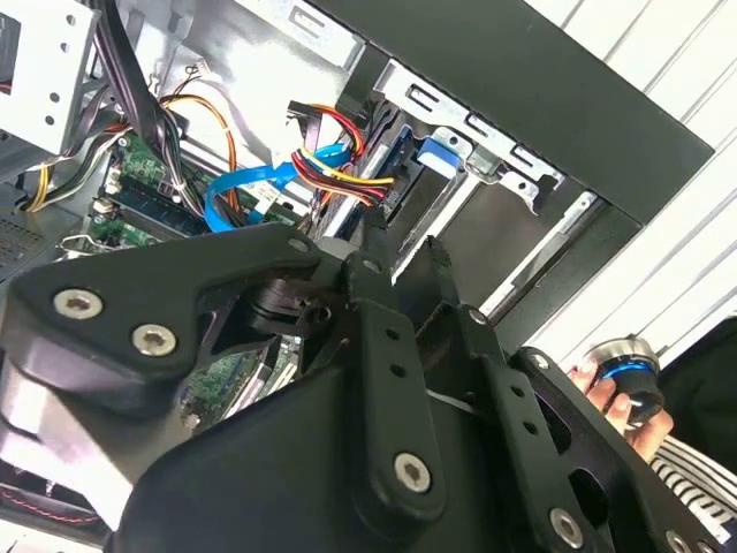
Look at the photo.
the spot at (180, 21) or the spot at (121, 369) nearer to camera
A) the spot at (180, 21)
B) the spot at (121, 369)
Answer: B)
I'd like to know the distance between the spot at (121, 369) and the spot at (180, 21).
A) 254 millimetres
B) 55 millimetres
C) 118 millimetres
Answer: A)
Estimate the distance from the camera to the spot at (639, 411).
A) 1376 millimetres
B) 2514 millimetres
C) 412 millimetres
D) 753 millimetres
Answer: C)
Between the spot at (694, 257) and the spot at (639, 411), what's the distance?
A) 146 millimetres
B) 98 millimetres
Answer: A)
